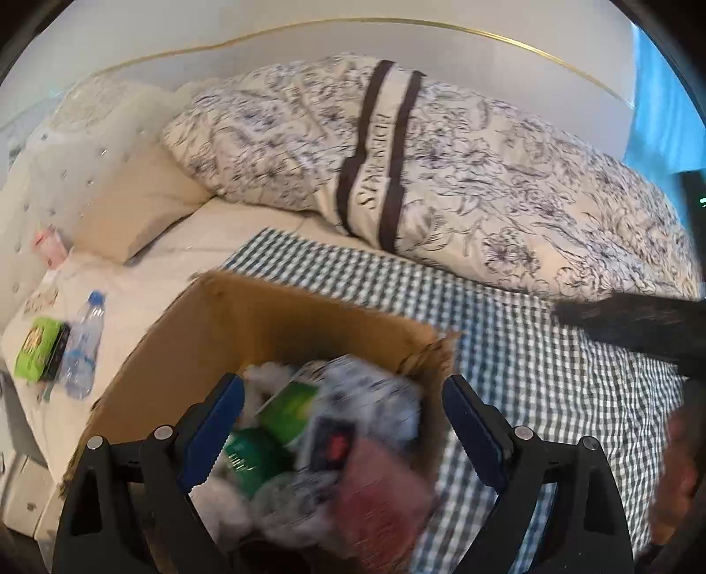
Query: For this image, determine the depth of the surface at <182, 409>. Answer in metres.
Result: 0.220
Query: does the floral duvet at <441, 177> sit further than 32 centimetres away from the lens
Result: Yes
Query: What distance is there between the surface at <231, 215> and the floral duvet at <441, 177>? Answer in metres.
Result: 0.492
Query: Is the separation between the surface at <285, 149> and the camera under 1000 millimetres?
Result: Yes
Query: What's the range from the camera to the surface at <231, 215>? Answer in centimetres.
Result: 59.2
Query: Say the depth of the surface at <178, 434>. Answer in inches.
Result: 2.6
